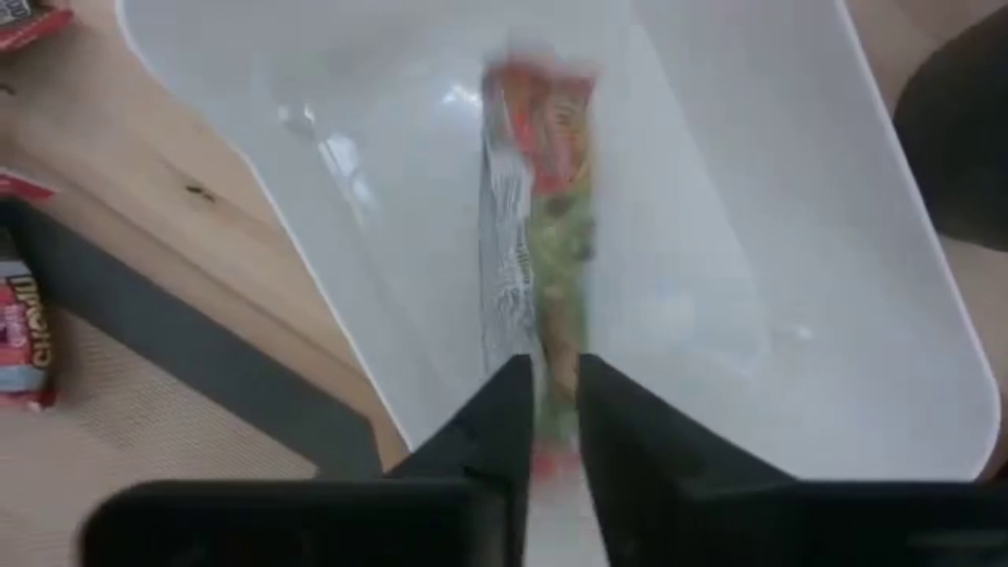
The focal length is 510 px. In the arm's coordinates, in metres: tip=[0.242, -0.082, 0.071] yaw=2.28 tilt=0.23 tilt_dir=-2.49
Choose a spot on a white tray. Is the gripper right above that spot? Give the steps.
White tray: pixel (819, 237)
Spot straight below the gripper: (531, 308)
Error right in the image ≈ 0.081 m
Error up in the image ≈ 0.028 m
Image right, in the arm's axes = (cos(yaw), sin(yaw)) = (cos(2.28), sin(2.28)) = (-0.651, 0.759)
Image up, in the arm's axes = (-sin(yaw), cos(yaw)) = (-0.759, -0.651)
Move = error right × image right + error up × image up = 0.081 × (-0.651, 0.759) + 0.028 × (-0.759, -0.651) = (-0.074, 0.043) m
New position = tip + move = (0.242, -0.082) + (-0.074, 0.043) = (0.168, -0.039) m
Distance to move = √((-0.074)² + 0.043²) = 0.086 m
Lined up (within 0.02 m)? 0.086 ≥ 0.02, so no
